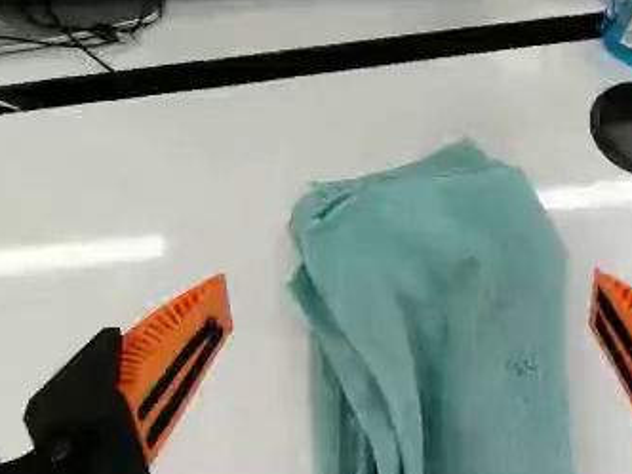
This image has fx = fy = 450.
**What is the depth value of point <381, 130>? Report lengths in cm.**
36.5 cm.

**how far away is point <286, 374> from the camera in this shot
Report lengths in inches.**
12.7 in.

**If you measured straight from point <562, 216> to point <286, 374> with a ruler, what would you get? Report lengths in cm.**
22.7 cm.

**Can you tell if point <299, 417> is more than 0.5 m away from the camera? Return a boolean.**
False

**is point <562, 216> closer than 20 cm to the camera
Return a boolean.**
False

